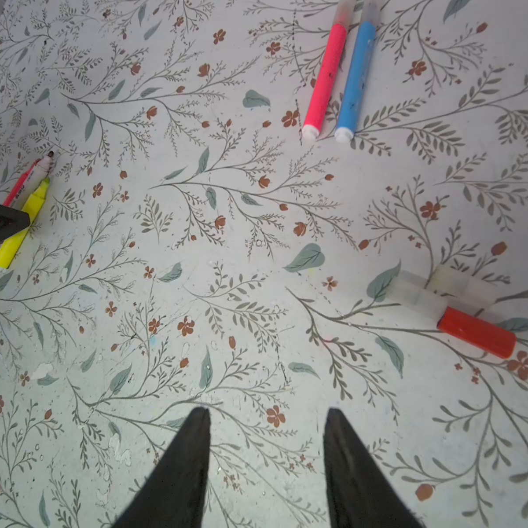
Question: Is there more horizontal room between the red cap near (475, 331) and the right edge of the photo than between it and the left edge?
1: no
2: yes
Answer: 1

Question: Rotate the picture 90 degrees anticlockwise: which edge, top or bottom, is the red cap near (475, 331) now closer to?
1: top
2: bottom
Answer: 1

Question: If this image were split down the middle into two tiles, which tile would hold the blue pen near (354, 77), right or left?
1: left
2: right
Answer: 2

